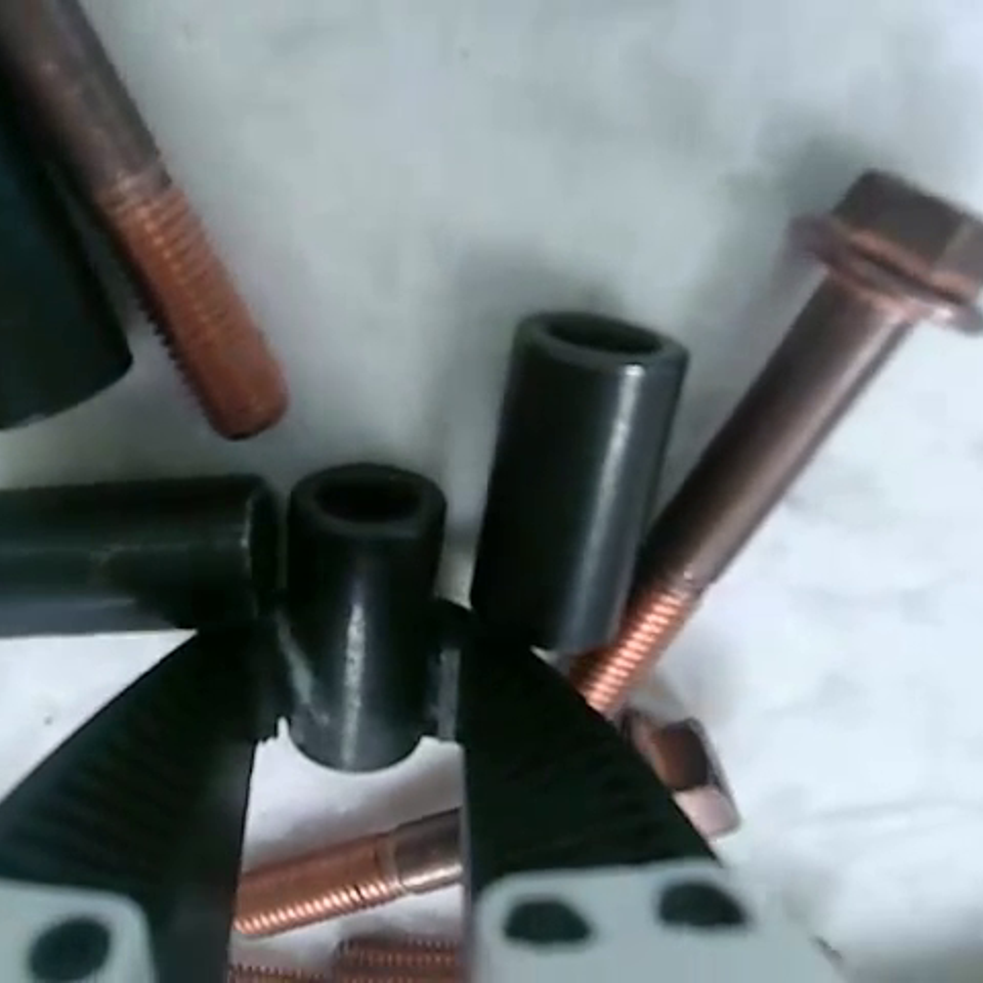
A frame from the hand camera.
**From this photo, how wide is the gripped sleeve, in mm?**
19 millimeters

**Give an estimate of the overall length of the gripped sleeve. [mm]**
39 millimeters

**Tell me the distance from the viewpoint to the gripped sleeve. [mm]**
109 millimeters

